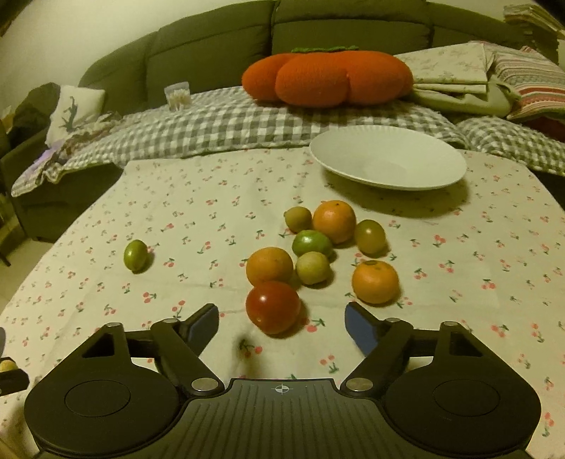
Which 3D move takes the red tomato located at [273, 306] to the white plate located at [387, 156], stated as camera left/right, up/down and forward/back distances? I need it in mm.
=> 168 mm right, 176 mm up, 195 mm forward
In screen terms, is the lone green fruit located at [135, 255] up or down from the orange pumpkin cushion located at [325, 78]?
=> down
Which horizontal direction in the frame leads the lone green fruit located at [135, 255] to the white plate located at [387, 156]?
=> right
